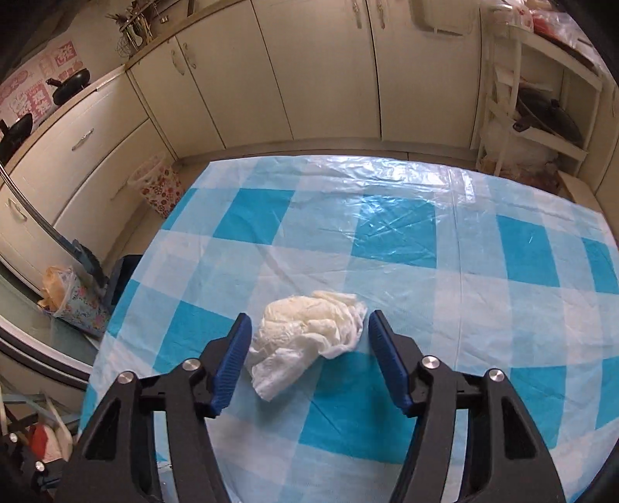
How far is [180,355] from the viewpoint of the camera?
5.19 inches

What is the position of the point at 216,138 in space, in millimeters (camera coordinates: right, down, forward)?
(-456, -593, 992)

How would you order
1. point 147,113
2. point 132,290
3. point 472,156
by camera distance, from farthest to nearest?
point 147,113 → point 472,156 → point 132,290

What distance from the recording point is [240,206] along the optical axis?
196 millimetres

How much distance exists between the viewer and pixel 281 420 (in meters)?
0.103

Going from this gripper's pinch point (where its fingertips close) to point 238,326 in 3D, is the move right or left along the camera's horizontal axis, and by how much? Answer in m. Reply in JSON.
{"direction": "left", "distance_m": 0.034}

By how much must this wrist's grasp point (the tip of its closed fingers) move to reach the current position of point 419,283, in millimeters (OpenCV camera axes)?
(64, -23, 0)

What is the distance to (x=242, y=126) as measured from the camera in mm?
916

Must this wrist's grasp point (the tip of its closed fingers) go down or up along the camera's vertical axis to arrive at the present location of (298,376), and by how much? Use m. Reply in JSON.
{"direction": "down", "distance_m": 0.019}

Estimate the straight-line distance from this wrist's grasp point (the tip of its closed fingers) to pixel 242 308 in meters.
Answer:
0.045

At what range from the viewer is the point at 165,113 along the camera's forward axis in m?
0.870

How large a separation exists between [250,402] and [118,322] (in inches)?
5.69

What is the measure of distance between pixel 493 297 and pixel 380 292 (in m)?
0.074

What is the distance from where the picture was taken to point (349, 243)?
0.154 meters

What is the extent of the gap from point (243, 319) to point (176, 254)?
0.113 m

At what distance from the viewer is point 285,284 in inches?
5.78

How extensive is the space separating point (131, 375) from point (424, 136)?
3.227ft

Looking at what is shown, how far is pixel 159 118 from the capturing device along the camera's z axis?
0.896m

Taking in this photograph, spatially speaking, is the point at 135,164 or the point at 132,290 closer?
the point at 132,290

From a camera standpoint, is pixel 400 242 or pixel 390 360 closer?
pixel 390 360

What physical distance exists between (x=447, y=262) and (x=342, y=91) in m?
0.817

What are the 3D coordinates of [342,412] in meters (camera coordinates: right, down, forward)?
(0.016, 0.076, 0.101)

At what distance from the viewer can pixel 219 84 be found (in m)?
0.730

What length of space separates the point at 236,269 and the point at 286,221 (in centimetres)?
5.1

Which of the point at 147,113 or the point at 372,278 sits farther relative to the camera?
the point at 147,113

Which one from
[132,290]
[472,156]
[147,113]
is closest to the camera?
[132,290]

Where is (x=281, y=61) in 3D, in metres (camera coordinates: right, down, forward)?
(-0.101, -0.706, 0.627)
